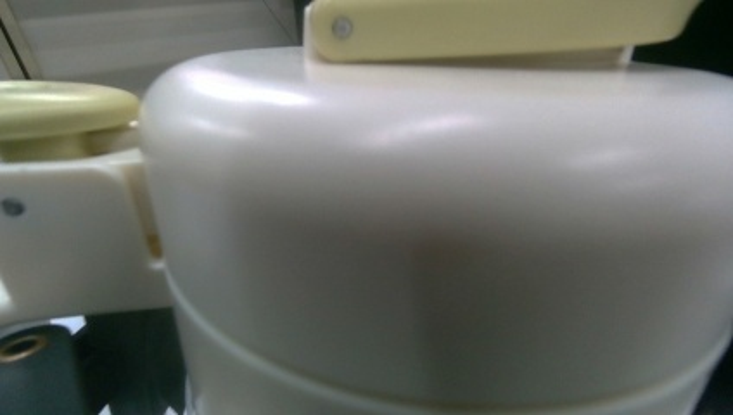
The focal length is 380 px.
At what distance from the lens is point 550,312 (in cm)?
5.0

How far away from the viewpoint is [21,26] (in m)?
0.965

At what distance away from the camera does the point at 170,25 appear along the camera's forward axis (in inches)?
44.41

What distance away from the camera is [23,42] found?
979 mm

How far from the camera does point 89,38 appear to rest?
1.051 m

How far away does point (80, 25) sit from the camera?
1.028 meters

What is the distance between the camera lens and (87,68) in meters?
1.078

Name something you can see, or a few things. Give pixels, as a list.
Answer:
- cream lid (433, 215)

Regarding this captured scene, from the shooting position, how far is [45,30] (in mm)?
996
